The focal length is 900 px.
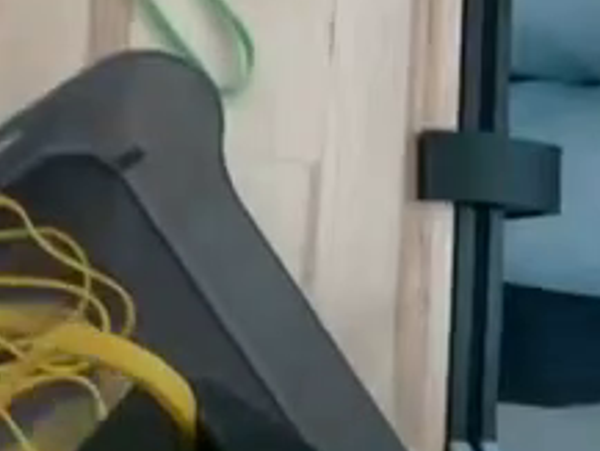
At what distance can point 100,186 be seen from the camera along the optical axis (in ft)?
0.954

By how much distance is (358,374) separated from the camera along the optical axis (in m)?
0.328

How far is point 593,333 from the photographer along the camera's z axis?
715 millimetres

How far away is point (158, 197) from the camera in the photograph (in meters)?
0.300

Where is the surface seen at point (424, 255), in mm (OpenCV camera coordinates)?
(43, 11, 344)

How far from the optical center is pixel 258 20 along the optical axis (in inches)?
12.65

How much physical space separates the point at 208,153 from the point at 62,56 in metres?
0.059

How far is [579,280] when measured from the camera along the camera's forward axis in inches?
27.65

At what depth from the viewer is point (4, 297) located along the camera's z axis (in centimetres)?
27.2

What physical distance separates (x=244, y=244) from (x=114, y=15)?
0.293ft

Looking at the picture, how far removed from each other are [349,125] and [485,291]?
0.266 feet

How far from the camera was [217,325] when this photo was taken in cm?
30.5

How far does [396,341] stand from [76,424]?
0.397 feet

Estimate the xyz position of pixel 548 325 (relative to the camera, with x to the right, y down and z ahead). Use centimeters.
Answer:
(17.4, 7.3, 69.8)

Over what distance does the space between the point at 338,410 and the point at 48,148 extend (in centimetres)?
13.7

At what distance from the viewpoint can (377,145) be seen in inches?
13.33

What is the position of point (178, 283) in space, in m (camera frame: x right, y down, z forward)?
(-0.041, 0.020, 0.300)
